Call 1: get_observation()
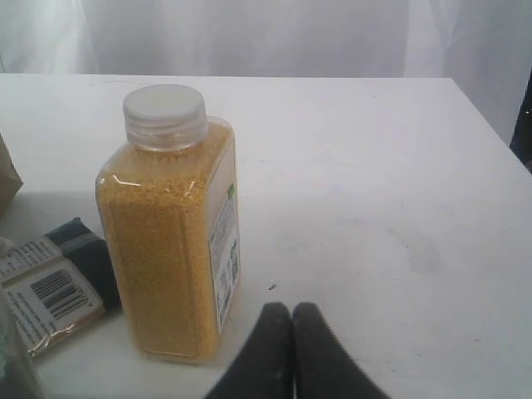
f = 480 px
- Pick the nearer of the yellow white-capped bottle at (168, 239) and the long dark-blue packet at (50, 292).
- The yellow white-capped bottle
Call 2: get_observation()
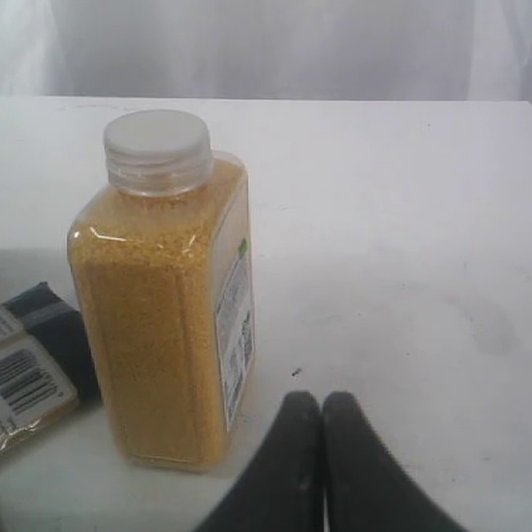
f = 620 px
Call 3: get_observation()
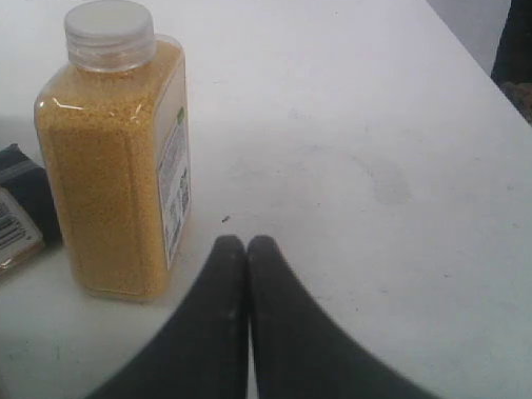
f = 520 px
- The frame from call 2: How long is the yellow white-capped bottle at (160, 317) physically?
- 16.5 cm
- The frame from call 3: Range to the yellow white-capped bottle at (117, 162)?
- 24.1 cm
